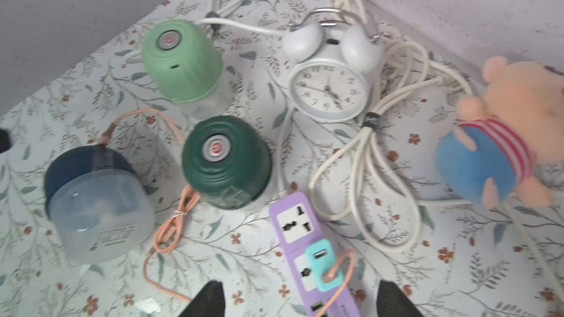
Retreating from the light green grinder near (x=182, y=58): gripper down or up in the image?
down
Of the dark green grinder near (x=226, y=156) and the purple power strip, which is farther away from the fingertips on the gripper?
purple power strip
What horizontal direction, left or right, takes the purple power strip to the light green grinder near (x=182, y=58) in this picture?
left
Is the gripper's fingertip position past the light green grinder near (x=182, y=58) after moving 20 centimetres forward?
No.
